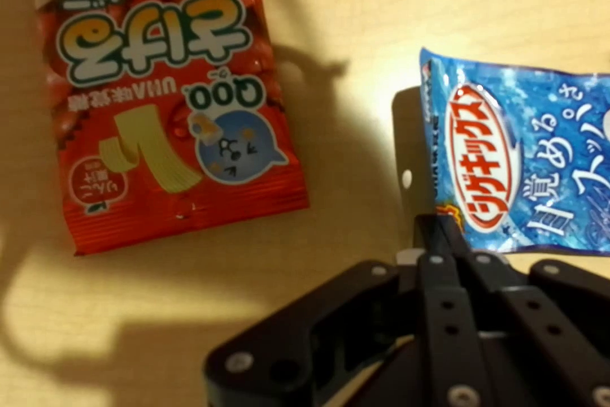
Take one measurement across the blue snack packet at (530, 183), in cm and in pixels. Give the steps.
True span ≈ 7.9 cm
Endpoints: (528, 250), (535, 68)
Span in the image = sqrt((535 - 528)^2 + (250 - 68)^2) = 182 px
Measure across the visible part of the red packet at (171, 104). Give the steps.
True span ≈ 9.5 cm
Endpoints: (54, 129), (277, 82)
Span in the image = sqrt((277 - 54)^2 + (129 - 82)^2) = 228 px
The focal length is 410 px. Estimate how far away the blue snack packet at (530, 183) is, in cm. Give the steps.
Distance from the camera = focal length * true span / span in the image = 410 * 7.9 / 182 = 17.8 cm
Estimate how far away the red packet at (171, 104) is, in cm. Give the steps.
Distance from the camera = focal length * true span / span in the image = 410 * 9.5 / 228 = 17.1 cm
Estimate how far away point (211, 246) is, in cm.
18.8
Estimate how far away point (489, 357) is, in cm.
8.8
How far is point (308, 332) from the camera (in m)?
0.095
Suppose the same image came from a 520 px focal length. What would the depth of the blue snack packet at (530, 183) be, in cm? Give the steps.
Distance from the camera = focal length * true span / span in the image = 520 * 7.9 / 182 = 22.6 cm
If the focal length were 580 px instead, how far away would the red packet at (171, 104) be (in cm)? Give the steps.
Distance from the camera = focal length * true span / span in the image = 580 * 9.5 / 228 = 24.2 cm
